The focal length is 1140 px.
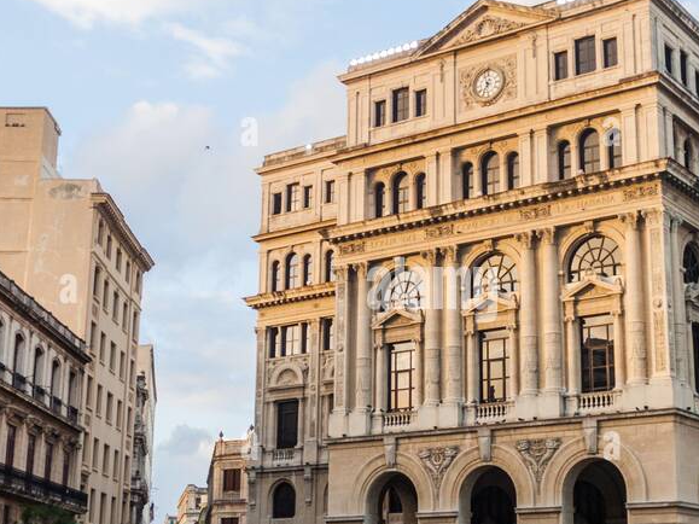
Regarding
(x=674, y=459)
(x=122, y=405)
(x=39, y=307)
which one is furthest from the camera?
(x=122, y=405)

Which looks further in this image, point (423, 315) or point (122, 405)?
point (122, 405)

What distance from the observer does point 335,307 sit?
2448 inches

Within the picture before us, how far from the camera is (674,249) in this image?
4490cm

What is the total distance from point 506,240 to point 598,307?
17.6 feet

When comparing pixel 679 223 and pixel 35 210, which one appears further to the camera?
pixel 35 210

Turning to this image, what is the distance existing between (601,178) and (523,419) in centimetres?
1032

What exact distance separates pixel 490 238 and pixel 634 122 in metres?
7.80

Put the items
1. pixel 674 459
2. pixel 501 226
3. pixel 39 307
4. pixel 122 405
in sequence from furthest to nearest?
pixel 122 405 > pixel 39 307 > pixel 501 226 > pixel 674 459

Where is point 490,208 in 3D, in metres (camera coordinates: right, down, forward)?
(6.13, -2.31, 49.15)

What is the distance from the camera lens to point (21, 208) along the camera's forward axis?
2654 inches

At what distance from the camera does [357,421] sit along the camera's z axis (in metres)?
50.6

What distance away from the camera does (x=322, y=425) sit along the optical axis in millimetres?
62368

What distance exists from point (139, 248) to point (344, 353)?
29724mm

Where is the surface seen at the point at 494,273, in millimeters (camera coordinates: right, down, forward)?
(6351, 507, 49487)

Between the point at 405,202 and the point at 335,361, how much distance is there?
871 centimetres

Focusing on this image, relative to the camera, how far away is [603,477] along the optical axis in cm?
4844

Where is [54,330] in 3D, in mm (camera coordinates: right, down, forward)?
(-15587, 3686, 61574)

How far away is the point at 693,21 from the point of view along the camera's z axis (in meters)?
51.3

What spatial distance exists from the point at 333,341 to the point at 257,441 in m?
10.3

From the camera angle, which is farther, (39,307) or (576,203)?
(39,307)

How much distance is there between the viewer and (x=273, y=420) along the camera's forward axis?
64.8 meters

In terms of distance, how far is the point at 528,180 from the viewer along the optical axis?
1918 inches
